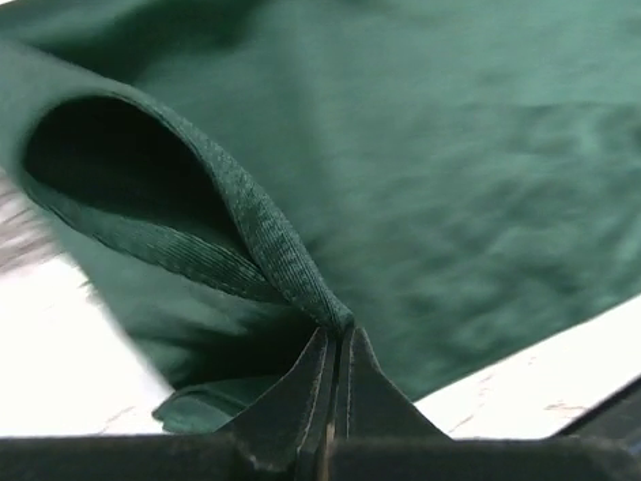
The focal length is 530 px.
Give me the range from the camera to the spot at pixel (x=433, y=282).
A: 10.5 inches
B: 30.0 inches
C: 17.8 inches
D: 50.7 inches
A
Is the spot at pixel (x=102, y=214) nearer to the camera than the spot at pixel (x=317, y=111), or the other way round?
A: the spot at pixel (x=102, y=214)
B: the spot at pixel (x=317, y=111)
A
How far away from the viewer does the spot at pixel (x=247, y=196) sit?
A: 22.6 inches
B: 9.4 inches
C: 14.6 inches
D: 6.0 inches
D
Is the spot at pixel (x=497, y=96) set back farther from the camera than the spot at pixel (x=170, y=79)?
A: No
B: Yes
B
